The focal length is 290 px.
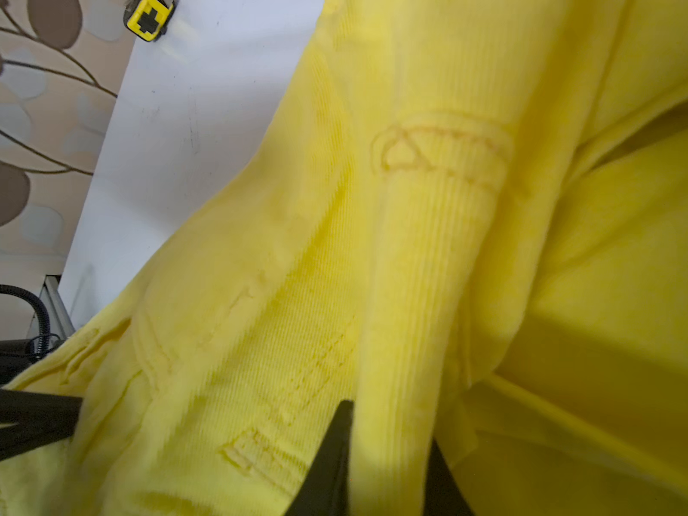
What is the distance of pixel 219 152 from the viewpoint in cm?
25.8

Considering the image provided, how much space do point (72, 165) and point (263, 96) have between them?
0.543 meters

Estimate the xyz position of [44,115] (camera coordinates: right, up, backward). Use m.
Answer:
(-0.499, 0.225, -0.534)

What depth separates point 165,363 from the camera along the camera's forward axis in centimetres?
14.2

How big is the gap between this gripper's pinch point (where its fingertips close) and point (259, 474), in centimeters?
5.7

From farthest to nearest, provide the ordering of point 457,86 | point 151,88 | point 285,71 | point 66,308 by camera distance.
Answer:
point 66,308 → point 151,88 → point 285,71 → point 457,86

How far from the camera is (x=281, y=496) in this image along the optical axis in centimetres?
11.2

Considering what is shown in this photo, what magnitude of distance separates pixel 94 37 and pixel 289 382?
0.738 metres

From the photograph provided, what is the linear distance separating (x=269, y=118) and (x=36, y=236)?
58.3 centimetres

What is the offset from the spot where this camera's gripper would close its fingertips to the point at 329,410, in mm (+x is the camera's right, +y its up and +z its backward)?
(-15, -7, -20)

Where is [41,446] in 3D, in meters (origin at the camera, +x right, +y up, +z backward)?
(-0.149, -0.087, -0.160)

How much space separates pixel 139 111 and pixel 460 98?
1.545ft

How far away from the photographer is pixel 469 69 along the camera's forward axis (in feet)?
0.202

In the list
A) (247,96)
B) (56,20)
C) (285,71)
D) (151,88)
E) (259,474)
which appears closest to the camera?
(259,474)

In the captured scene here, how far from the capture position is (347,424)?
3.29 inches

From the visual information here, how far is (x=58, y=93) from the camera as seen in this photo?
54.1 cm

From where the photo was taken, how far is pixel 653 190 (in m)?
0.074

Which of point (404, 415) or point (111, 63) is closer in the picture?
point (404, 415)

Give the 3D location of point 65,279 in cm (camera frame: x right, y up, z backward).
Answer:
(-41.1, -3.0, -47.4)

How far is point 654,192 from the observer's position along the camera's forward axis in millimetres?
74

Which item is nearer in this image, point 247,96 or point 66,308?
point 247,96

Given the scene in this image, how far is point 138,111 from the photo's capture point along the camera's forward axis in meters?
0.405

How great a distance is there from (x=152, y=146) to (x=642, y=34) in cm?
41.6

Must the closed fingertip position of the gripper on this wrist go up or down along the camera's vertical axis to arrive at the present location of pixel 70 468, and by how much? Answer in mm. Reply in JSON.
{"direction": "down", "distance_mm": 46}

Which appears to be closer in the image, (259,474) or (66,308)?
(259,474)

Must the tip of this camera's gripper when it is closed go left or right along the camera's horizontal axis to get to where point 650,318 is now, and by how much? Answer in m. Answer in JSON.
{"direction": "right", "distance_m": 0.076}

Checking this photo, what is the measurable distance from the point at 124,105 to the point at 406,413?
1.807ft
